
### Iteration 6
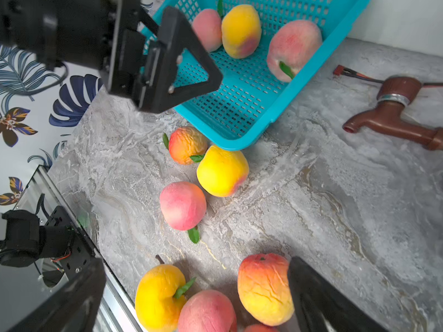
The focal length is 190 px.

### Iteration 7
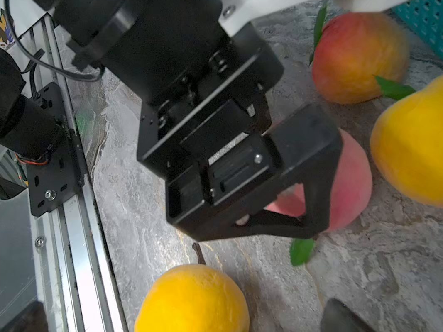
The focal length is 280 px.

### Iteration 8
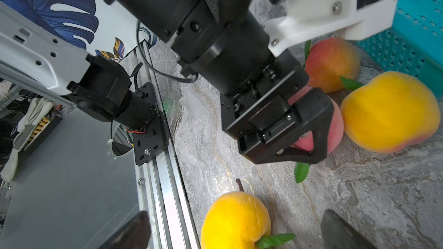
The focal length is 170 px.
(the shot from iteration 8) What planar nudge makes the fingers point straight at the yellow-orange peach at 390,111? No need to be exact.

Right 141 mm, up 23 mm.

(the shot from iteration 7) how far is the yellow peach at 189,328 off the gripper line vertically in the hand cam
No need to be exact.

Down 68 mm.

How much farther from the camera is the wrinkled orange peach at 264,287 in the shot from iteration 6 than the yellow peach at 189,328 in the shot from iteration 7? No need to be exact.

46 mm.

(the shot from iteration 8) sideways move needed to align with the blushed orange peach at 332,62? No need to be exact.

Right 115 mm.

